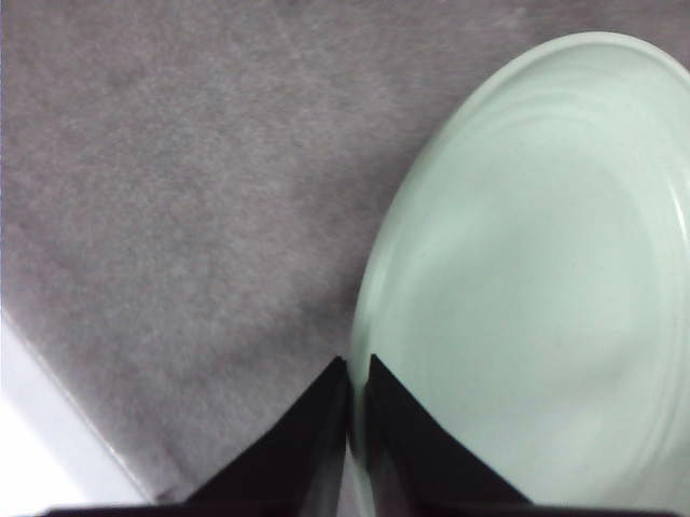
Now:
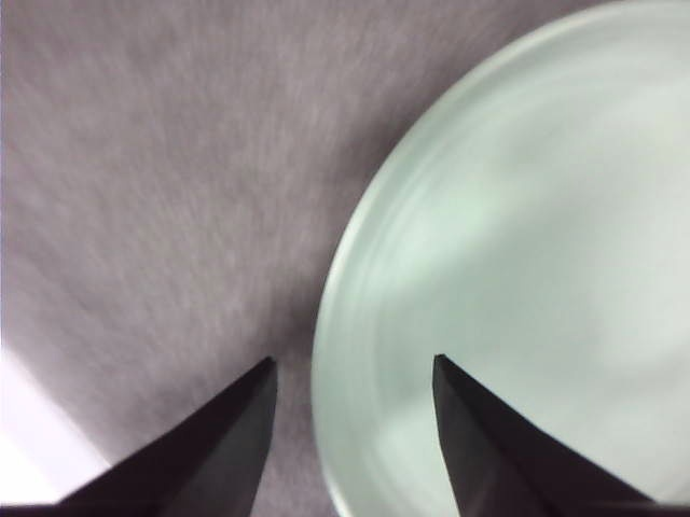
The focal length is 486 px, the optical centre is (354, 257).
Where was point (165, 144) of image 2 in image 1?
[132, 144]
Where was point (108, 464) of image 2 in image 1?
[69, 393]
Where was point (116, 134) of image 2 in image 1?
[95, 133]
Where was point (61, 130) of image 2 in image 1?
[52, 128]
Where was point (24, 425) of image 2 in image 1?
[2, 358]
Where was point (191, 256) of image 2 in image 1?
[147, 229]
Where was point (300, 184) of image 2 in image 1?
[234, 180]
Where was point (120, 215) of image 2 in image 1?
[93, 195]
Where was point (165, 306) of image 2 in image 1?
[124, 267]
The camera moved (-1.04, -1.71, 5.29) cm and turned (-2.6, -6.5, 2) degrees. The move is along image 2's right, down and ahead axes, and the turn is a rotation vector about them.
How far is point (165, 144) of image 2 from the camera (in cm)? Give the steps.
In image 1: (132, 144)
Lens distortion: small
With the camera's turn undone = (132, 144) rotated by (2.6, 6.5, -2) degrees = (190, 133)
Parallax in x = 190 - 165 = 25 px
Pixels from centre = 190 - 354 = -164 px
Depth = (focal length * move right - pixels from centre * move ahead) / parallax = (486 * (-1.04) - (-164) * 5.29) / 25 = (-505.44 - (-867.56)) / 25 = 362.12 / 25 = 14.5 cm
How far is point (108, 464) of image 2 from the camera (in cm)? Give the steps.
In image 1: (69, 393)
Lens distortion: small
With the camera's turn undone = (69, 393) rotated by (2.6, 6.5, -2) degrees = (146, 371)
Parallax in y = 371 - 464 = -93 px
Pixels from centre = 371 - 257 = 114 px
Depth = (focal length * move down - pixels from centre * move ahead) / parallax = (486 * (-1.71) - 114 * 5.29) / (-93) = (-831.06 - 603.06) / (-93) = -1434.12 / (-93) = 15.4 cm
